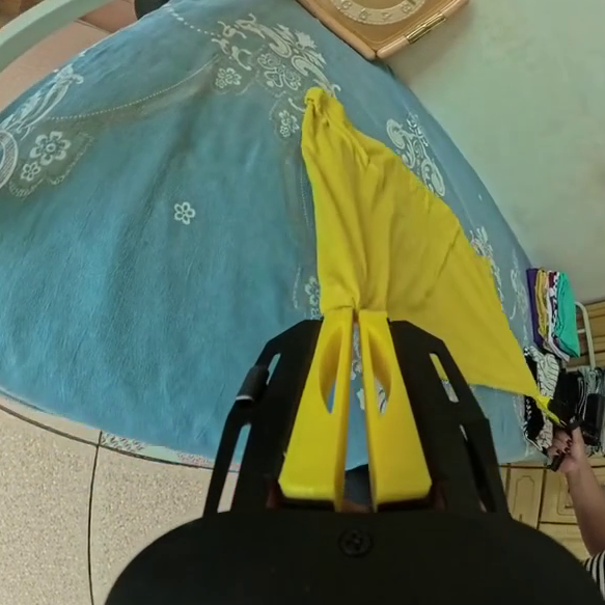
- Tell me the distance from the viewpoint to point 570,113.
Options: 0.67 m | 0.38 m
- 0.67 m
- Estimate how far from the lens point 544,243 is.
Options: 1.31 m | 0.70 m
- 1.31 m
- What's the distance between point 570,113 and point 544,243?
Options: 1.28 m | 0.86 m
- 0.86 m
- How far does point 602,356 lie from the point of view of this shot?
Options: 1.34 m | 4.77 m | 3.13 m | 2.05 m
- 1.34 m
- Estimate how far point 460,166 lies from point 543,474 in the physical scene.
Options: 2.32 m | 4.10 m
- 2.32 m
- Kindly provide the distance between point 602,356 and point 286,534.
Options: 2.53 m | 1.49 m
- 2.53 m
